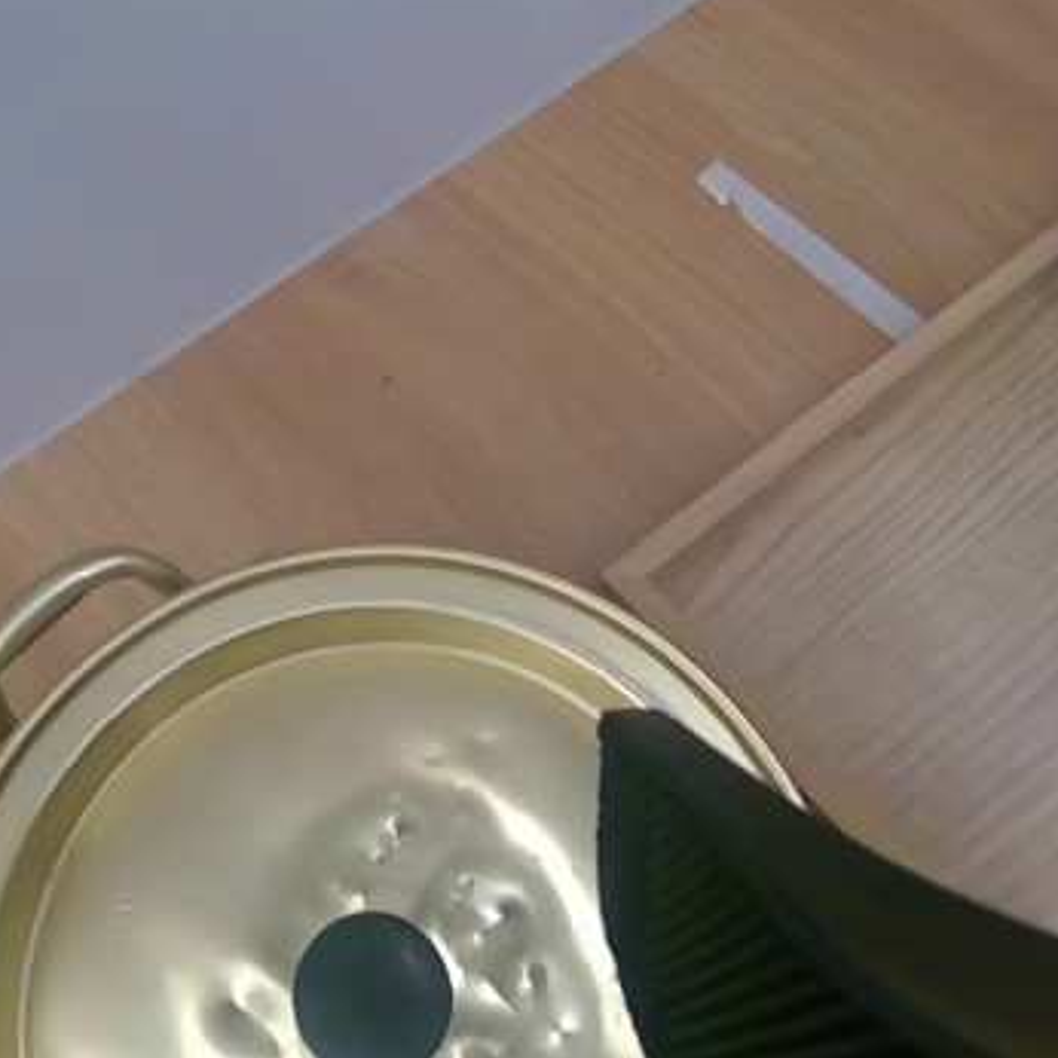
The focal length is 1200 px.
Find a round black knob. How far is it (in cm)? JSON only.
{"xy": [371, 983], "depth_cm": 19.0}
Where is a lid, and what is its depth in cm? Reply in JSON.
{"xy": [270, 989], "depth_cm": 21.3}
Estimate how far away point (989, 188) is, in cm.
37.3
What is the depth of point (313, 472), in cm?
35.3
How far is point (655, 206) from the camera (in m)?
0.383
